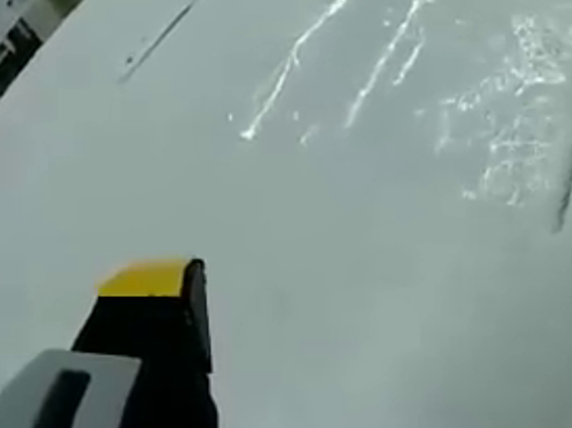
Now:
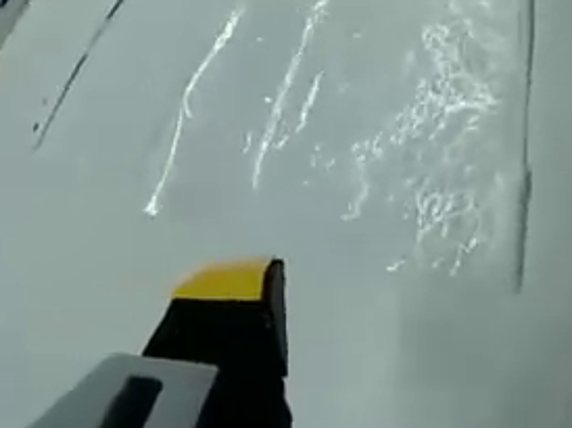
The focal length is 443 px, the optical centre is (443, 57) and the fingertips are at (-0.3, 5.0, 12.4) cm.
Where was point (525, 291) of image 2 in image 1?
[566, 227]
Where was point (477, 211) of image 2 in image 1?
[538, 160]
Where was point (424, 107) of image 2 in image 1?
[507, 78]
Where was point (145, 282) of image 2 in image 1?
[222, 199]
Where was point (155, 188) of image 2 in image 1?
[254, 118]
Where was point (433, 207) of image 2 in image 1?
[502, 152]
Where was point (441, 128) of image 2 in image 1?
[518, 95]
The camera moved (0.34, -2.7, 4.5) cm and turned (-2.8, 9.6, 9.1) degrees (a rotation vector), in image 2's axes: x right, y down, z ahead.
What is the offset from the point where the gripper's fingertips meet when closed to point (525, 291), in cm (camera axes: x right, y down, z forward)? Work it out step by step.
In image 1: (566, 227)
Lens distortion: too large to triangulate
Depth: about 14.5 cm
Right of the camera: about 3.0 cm
Down from the camera: about 8.6 cm
From the fingertips = (right, down, depth) - fingertips = (3.0, 8.6, 14.5) - (-0.3, 5.0, 12.4) = (3.3, 3.6, 2.1) cm
Is that point where the fingertips would close? no
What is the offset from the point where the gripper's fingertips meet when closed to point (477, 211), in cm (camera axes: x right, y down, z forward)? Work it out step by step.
In image 1: (538, 160)
Lens distortion: small
Corrected for the turn = (538, 160) rotated by (2.8, -9.6, -9.1) degrees = (475, 125)
Parallax in y = 125 - 211 = -86 px
Pixels from centre = 125 - 57 = 68 px
Depth = (focal length * move down - pixels from centre * move ahead) / parallax = (443 * (-2.7) - 68 * 4.5) / (-86) = (-1196.1 - 306) / (-86) = -1502.1 / (-86) = 17.5 cm
Right of the camera: about 1.4 cm
Down from the camera: about 6.4 cm
From the fingertips = (right, down, depth) - fingertips = (1.4, 6.4, 17.5) - (-0.3, 5.0, 12.4) = (1.7, 1.4, 5.1) cm
Is that point where the fingertips would close? no
